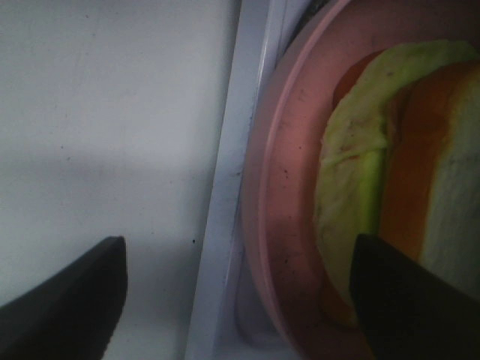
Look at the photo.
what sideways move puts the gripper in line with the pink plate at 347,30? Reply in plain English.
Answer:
The side offset from the fingertips to the pink plate at 347,30 works out to 2.0 inches to the right.
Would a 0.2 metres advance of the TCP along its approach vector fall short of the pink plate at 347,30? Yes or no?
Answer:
No.
